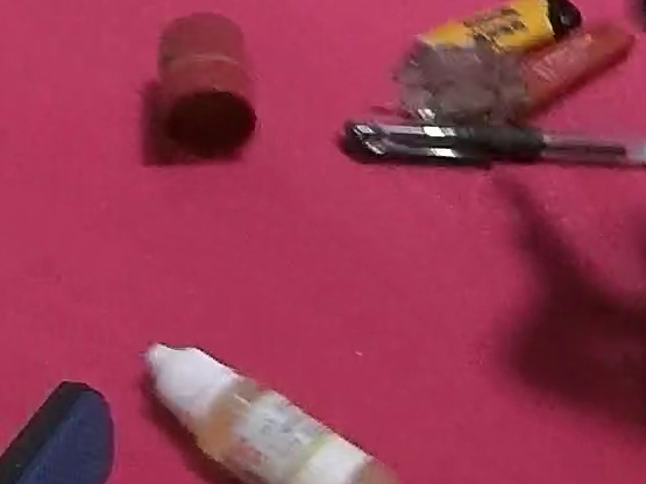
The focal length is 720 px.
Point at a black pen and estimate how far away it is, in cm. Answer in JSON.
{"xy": [533, 143], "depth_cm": 23.5}
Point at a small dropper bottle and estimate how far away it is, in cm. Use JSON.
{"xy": [271, 441], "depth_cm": 13.9}
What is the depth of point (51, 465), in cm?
9.0
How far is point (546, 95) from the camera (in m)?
0.25
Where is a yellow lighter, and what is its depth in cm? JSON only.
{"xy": [501, 23], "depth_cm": 27.1}
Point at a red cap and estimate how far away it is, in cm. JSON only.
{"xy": [206, 84], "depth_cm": 19.6}
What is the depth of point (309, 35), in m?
0.27
